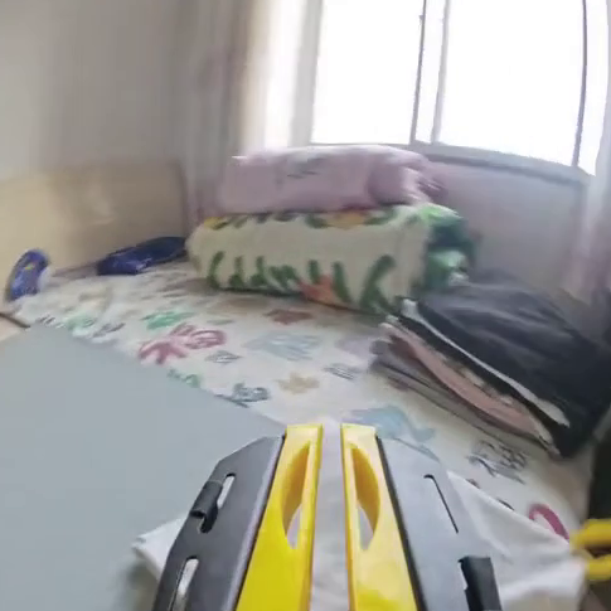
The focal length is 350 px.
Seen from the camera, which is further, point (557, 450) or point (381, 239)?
point (381, 239)

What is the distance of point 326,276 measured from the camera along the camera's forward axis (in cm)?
120.7

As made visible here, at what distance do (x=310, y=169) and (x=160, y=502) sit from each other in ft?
4.114

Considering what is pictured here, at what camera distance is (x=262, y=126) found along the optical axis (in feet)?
6.778

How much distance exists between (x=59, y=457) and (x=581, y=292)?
5.459 ft

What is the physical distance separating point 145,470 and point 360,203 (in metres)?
1.086

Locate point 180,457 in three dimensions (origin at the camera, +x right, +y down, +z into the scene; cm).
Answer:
(-19.7, 22.2, 48.9)

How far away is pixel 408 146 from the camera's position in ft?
6.000

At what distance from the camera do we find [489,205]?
146.3cm

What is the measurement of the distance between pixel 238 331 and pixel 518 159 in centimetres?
146.0

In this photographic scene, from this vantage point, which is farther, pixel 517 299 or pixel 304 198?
pixel 304 198

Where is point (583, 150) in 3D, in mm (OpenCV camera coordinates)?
(1254, -851, 1334)

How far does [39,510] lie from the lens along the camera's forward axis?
367 millimetres

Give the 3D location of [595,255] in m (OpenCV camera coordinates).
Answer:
(1.067, -0.276, 1.088)

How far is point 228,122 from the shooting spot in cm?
208.3

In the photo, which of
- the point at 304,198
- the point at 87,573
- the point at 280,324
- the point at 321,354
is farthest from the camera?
the point at 304,198

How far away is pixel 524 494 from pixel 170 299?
4.497 feet

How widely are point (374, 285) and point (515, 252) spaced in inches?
31.01

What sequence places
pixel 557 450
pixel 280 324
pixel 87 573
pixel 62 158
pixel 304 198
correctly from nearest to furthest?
pixel 87 573, pixel 557 450, pixel 280 324, pixel 304 198, pixel 62 158

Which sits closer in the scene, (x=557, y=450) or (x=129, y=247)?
(x=557, y=450)

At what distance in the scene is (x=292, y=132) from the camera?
2.286 meters

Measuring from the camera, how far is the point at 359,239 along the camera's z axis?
114.8 centimetres

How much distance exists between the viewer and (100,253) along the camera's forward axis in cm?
225.5
